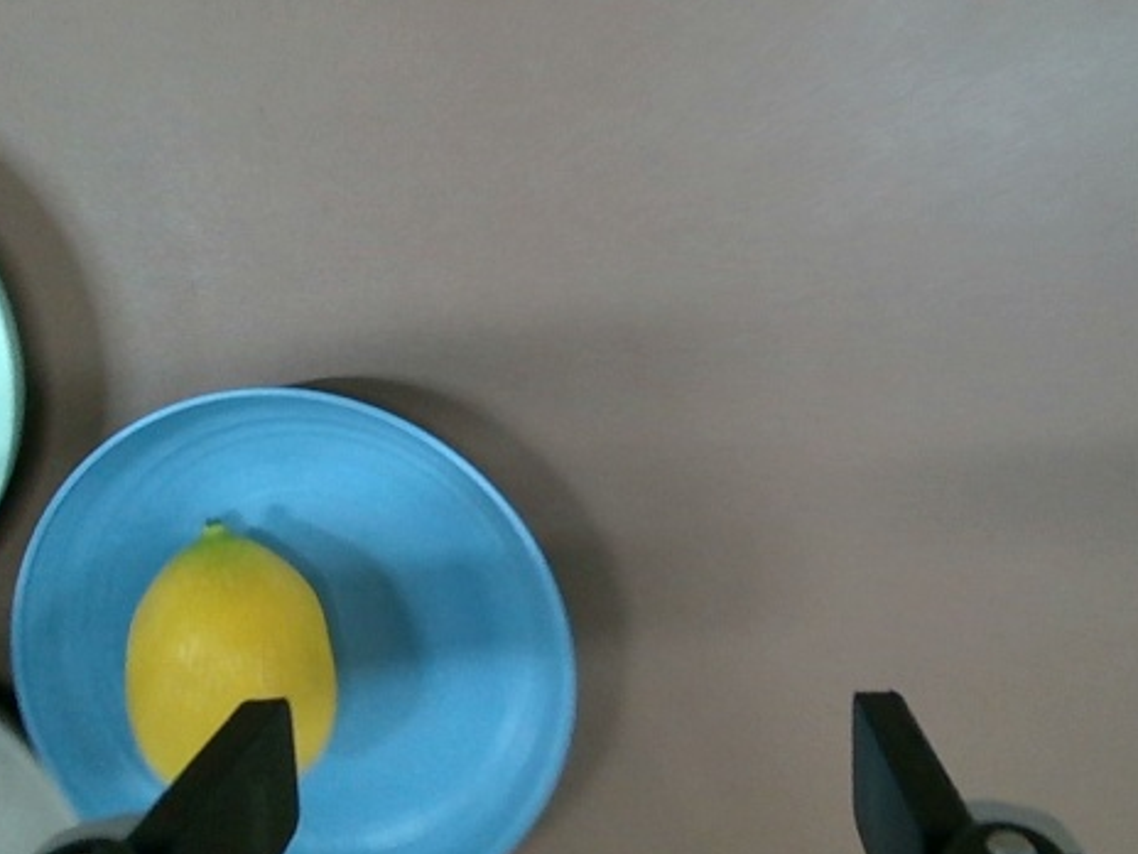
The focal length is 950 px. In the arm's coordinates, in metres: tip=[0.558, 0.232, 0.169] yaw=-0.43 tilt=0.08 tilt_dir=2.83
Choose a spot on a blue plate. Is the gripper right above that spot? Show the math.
Blue plate: pixel (452, 629)
Going straight down, the gripper lands at: (640, 474)
Gap right in the picture: about -0.066 m
Gap up in the picture: about -0.055 m
Picture right, in the arm's axes = (cos(yaw), sin(yaw)) = (cos(-0.43), sin(-0.43)) = (0.909, -0.417)
Picture up, in the arm's axes = (-sin(yaw), cos(yaw)) = (0.417, 0.909)
Move = gap right * picture right + gap up * picture up = -0.066 * (0.909, -0.417) + (-0.055) * (0.417, 0.909) = (-0.083, -0.022) m
New position = tip + move = (0.558, 0.232) + (-0.083, -0.022) = (0.475, 0.210) m
Distance to move = sqrt((-0.083)^2 + (-0.022)^2) = 0.086 m
Lined up (within 0.02 m)? 0.086 >= 0.02, so no
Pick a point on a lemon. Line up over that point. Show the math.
Lemon: pixel (226, 651)
Going straight down, the gripper lands at: (640, 474)
Gap right in the picture: about -0.126 m
Gap up in the picture: about -0.045 m
Picture right, in the arm's axes = (cos(yaw), sin(yaw)) = (cos(-0.43), sin(-0.43)) = (0.909, -0.417)
Picture up, in the arm's axes = (-sin(yaw), cos(yaw)) = (0.417, 0.909)
Move = gap right * picture right + gap up * picture up = -0.126 * (0.909, -0.417) + (-0.045) * (0.417, 0.909) = (-0.133, 0.012) m
New position = tip + move = (0.558, 0.232) + (-0.133, 0.012) = (0.425, 0.244) m
Distance to move = sqrt((-0.133)^2 + 0.012^2) = 0.134 m
Lined up already (within 0.02 m)? 0.134 >= 0.02, so no
